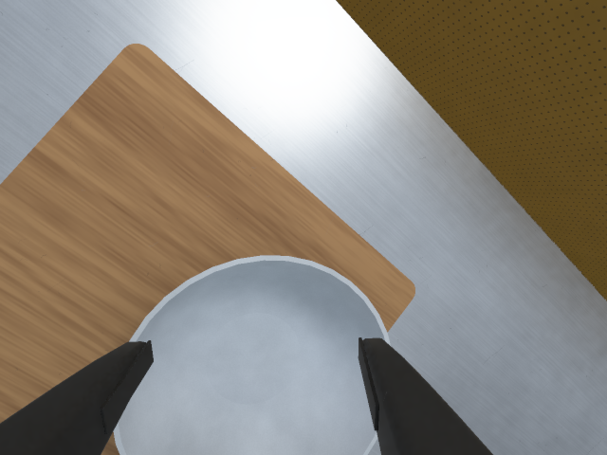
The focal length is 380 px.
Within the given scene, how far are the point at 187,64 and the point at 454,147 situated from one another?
210 mm

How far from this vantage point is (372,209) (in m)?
0.295

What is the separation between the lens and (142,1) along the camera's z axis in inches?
9.40

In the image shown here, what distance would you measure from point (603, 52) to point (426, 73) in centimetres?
30.2

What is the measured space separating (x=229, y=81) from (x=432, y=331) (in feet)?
0.824

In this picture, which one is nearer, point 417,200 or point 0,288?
point 0,288

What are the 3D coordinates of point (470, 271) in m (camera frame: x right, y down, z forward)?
(0.142, 0.037, 0.325)

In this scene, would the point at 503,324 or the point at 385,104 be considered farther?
the point at 503,324

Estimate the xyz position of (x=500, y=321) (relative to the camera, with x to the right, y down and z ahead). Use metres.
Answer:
(0.174, 0.083, 0.339)

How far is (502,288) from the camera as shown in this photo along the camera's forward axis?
1.100 ft

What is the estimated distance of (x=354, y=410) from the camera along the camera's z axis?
27.0 cm

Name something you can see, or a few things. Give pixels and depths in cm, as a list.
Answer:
- bowl (254, 365): 27.7 cm

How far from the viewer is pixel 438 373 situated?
1.072ft

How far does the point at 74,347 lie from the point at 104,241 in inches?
2.82

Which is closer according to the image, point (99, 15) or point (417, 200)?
point (99, 15)

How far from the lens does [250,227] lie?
0.270m

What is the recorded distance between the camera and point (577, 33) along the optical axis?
47.3 centimetres

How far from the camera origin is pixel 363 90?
0.283m
